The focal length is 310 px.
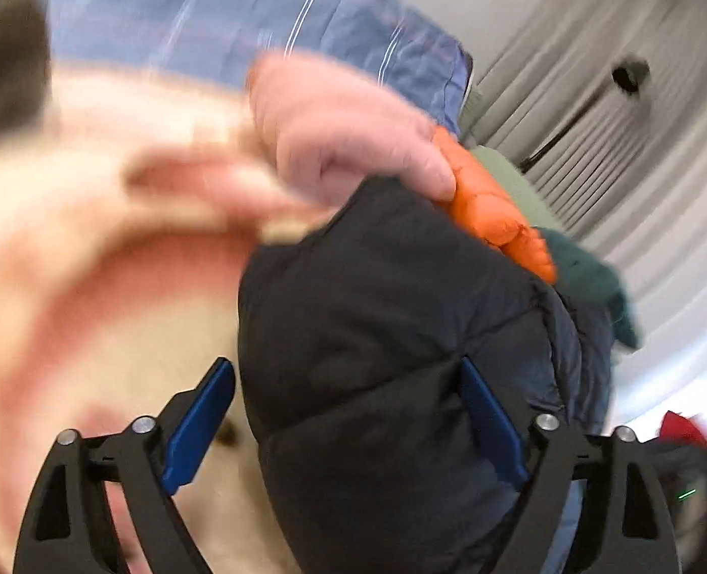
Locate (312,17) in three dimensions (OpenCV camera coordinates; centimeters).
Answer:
(-11.1, -73.7, 61.5)

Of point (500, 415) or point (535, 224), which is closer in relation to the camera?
point (500, 415)

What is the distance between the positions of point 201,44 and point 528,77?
4.400 ft

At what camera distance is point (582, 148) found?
2.880 feet

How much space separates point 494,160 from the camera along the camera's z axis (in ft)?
3.427

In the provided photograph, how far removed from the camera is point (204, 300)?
4.90 inches

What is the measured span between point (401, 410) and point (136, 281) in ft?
0.377

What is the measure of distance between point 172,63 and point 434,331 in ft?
2.428

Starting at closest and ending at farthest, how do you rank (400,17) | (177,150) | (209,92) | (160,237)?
(160,237)
(177,150)
(209,92)
(400,17)

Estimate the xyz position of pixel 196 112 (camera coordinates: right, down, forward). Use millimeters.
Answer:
(-211, -234, 336)

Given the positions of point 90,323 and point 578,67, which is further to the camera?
point 578,67

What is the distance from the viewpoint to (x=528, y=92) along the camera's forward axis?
105.0 cm

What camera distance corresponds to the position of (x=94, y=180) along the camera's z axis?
12.0cm

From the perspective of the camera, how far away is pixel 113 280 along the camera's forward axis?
0.337 feet

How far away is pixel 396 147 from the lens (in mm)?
261

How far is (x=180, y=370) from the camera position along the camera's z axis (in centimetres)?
10.1

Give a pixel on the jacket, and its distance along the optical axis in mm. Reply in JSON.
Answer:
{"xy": [391, 331], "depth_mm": 98}

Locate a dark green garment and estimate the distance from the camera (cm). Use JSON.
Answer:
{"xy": [593, 276], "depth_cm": 37.5}

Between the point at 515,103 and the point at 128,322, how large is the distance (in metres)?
1.555
